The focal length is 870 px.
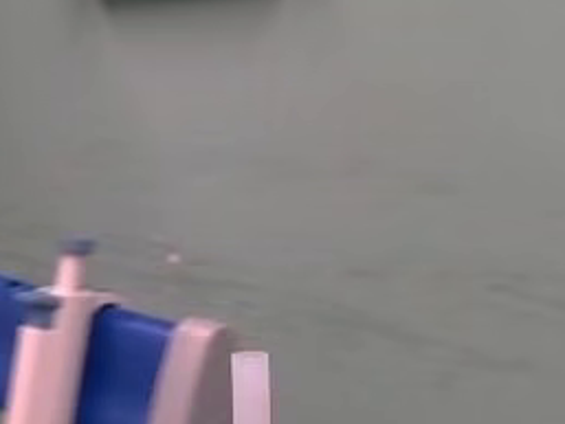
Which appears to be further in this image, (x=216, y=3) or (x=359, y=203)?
(x=216, y=3)

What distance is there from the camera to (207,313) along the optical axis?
87.7 centimetres

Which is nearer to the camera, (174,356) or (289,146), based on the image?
(174,356)

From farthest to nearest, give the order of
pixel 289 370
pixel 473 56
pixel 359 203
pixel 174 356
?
pixel 289 370 > pixel 359 203 > pixel 473 56 > pixel 174 356

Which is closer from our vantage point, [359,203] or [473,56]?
[473,56]

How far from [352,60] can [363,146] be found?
0.243 ft

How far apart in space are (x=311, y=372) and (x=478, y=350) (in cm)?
16.6

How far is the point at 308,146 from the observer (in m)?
0.791

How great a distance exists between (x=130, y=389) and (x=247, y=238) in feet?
1.478

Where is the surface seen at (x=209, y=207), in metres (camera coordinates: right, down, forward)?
(-0.074, -0.004, 0.863)

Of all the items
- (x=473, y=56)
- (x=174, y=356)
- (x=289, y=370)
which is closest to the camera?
(x=174, y=356)

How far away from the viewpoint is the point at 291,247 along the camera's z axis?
813 mm

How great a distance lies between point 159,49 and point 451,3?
12.20 inches

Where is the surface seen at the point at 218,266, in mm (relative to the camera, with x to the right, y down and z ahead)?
(-65, 55, 863)

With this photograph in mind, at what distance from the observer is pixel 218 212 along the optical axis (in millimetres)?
857

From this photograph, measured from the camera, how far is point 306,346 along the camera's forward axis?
815 mm

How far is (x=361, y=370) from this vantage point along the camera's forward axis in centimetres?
78.4

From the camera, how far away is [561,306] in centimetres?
68.1

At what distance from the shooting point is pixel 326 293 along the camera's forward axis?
79.6cm

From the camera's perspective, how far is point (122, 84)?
91.2cm

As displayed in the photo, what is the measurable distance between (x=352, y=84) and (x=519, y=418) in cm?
30.9

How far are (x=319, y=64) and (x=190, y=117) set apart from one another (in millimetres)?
156

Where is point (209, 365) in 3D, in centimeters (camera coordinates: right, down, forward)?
(-3.2, 6.6, 37.0)
